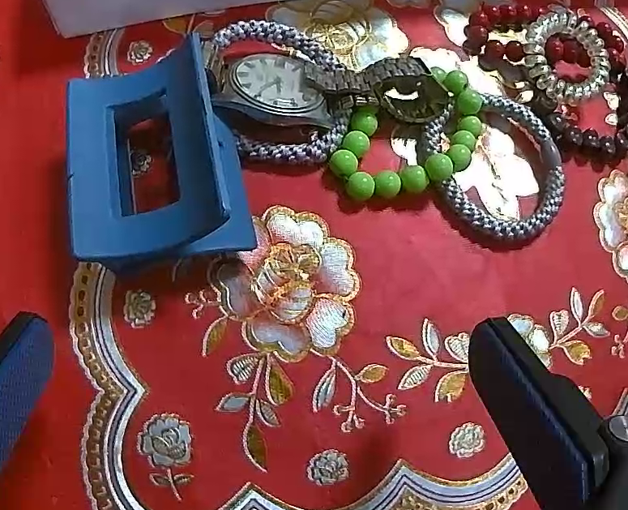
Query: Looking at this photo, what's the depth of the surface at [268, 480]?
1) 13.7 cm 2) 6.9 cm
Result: 1
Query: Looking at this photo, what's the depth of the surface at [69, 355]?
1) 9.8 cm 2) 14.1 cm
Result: 2
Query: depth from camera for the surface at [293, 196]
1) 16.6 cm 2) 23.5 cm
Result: 1
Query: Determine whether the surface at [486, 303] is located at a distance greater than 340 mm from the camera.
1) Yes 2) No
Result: 2
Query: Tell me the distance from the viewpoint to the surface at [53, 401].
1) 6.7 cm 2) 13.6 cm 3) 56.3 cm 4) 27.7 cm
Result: 2
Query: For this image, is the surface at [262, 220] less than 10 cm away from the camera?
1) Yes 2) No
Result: 2
